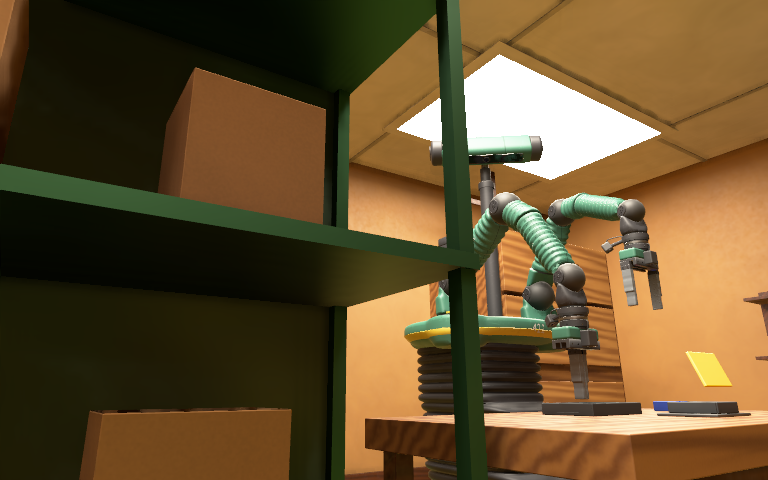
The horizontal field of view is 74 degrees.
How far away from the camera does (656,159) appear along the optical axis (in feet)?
16.84

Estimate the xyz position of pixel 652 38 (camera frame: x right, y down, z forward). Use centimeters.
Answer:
(176.8, -132.7, 337.9)

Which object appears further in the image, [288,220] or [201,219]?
[288,220]

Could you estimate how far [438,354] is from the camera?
170.7 centimetres

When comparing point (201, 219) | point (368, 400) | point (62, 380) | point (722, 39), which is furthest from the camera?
point (368, 400)

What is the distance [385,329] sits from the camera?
4.87 m

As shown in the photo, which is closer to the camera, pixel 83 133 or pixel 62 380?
pixel 62 380

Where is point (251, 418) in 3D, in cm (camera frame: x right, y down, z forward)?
(-16.5, 22.2, 63.8)

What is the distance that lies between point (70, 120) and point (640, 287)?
5711 millimetres

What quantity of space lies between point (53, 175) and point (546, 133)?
4.46m

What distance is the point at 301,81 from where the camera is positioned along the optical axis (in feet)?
3.99

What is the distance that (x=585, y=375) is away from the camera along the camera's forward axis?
1142 millimetres

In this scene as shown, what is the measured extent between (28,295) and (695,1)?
11.922 ft

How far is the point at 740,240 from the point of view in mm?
4774

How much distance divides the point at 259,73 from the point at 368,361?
150.46 inches

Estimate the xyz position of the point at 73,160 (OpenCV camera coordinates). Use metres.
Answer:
(-0.547, -0.140, 0.904)

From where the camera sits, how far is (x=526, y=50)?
3.49 m

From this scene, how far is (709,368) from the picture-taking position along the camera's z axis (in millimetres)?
1062

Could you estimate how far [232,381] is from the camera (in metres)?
0.96

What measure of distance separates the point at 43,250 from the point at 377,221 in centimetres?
448.2

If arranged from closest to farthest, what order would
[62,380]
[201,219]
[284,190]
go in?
[201,219], [284,190], [62,380]

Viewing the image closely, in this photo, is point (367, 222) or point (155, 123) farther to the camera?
point (367, 222)

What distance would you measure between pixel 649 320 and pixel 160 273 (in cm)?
560.0
